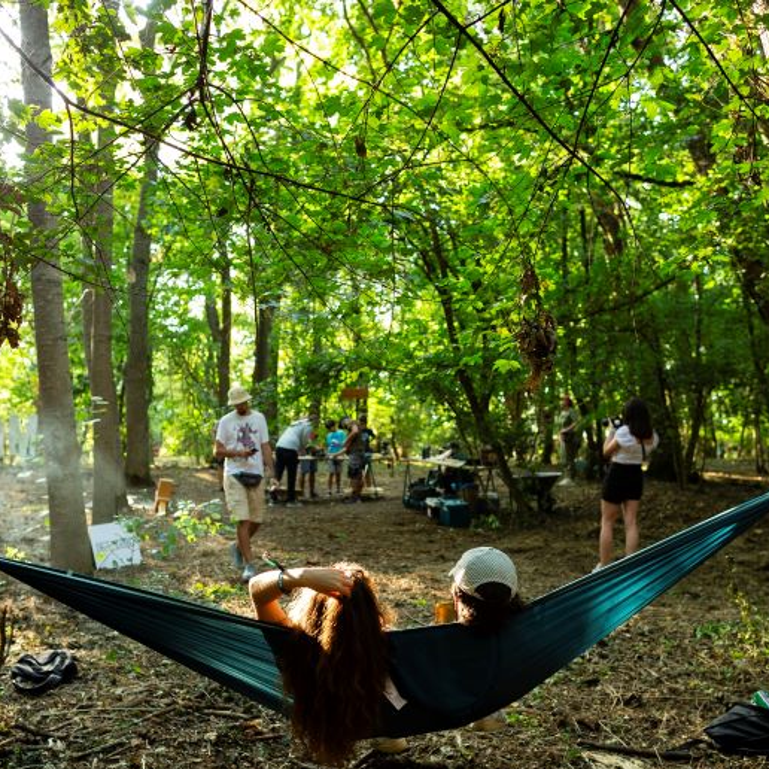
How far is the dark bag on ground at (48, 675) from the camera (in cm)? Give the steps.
Endpoints: (9, 677), (78, 667)
Physical size ≈ 28.2 cm
Size in pixels = √((78 - 9)² + (677 - 667)²) = 70 px
Focal length ≈ 720 px
Depth = focal length × physical size / size in pixels = 720 × 28.2 / 70 = 290.1 cm
